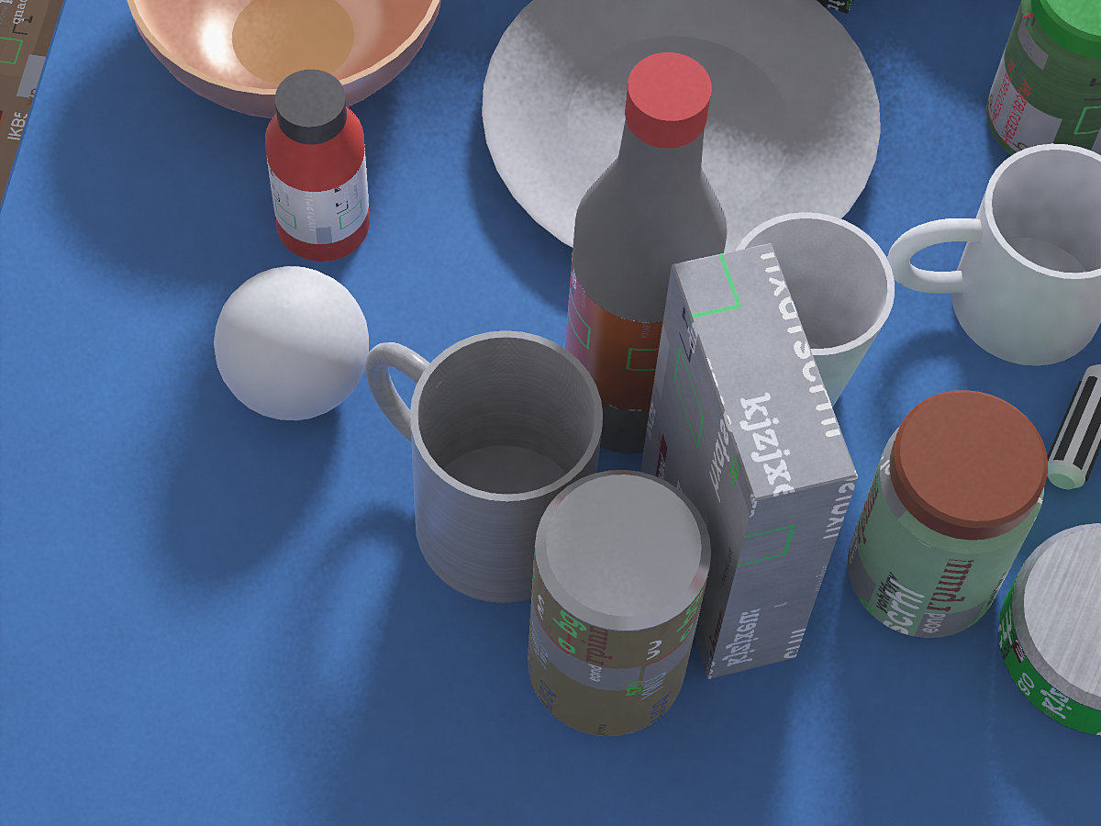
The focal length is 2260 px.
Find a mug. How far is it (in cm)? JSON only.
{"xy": [1007, 286], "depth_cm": 98.0}
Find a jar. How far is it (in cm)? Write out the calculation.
Position in the image: (947, 513)
Edges: (873, 480), (1019, 547)
Span in pixels = √((1019 - 873)² + (547 - 480)²) = 161 px
Actual span ≈ 6.3 cm
Depth = focal length × actual span / span in pixels = 2260 × 6.3 / 161 = 88.4 cm
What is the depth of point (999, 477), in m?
0.872
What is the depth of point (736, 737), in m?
0.937
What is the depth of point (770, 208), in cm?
105.0
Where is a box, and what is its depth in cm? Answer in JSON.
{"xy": [748, 452], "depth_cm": 80.4}
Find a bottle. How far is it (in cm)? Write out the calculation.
Position in the image: (317, 168)
Edges: (269, 169), (365, 161)
Span in pixels = √((365 - 269)² + (169 - 161)²) = 96 px
Actual span ≈ 4.2 cm
Depth = focal length × actual span / span in pixels = 2260 × 4.2 / 96 = 98.9 cm
